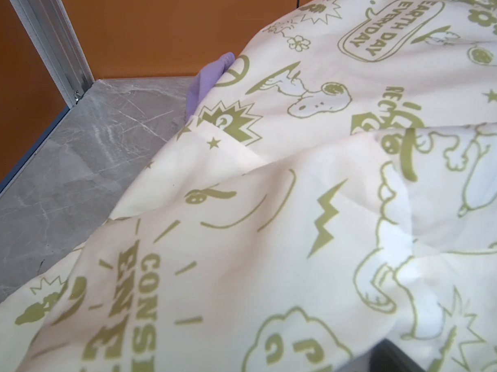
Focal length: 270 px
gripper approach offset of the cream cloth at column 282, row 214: 11 mm
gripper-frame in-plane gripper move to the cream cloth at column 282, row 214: right 13 mm, up 47 mm
